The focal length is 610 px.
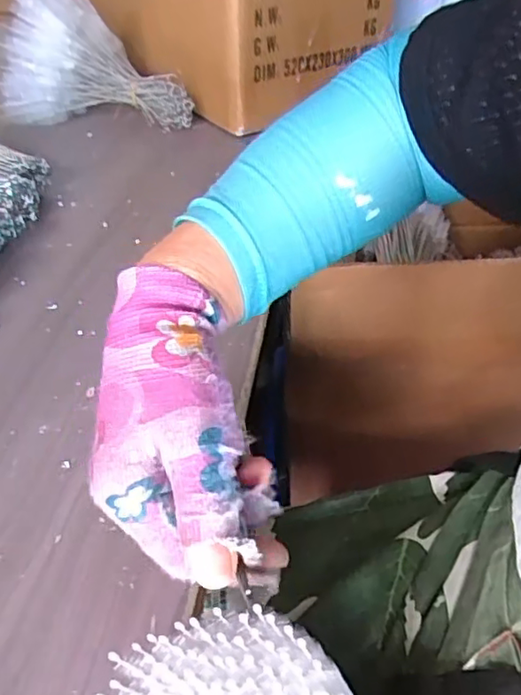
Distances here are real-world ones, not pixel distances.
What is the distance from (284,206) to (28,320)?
254 millimetres

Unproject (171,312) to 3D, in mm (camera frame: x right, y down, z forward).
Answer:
(-37, -15, 254)

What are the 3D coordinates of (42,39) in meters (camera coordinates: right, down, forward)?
(-0.256, -0.361, 0.717)

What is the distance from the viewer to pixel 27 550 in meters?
0.311

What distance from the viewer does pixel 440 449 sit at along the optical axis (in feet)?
2.471

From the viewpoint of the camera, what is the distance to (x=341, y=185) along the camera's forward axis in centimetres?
29.9

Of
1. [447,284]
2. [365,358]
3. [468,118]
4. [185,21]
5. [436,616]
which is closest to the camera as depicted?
[468,118]

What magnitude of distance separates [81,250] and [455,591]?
399 millimetres

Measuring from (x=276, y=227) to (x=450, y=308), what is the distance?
364 mm

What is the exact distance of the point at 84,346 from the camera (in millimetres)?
436

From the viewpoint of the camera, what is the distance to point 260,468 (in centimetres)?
26.5

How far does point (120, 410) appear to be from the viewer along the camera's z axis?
0.789 ft

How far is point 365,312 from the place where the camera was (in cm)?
60.2

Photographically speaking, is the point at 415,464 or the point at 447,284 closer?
the point at 447,284

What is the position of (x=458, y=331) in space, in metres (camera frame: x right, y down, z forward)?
(0.204, -0.016, 0.629)

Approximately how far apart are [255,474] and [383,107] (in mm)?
194

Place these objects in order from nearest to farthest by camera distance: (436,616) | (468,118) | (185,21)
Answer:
(468,118) → (436,616) → (185,21)

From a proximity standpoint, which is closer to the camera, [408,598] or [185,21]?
[408,598]

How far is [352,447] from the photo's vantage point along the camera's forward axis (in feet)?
2.487

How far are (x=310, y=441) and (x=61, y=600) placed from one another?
0.482 meters

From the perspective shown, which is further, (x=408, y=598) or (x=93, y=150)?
(x=93, y=150)

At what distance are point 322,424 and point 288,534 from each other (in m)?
0.329

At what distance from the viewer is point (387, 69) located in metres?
0.308
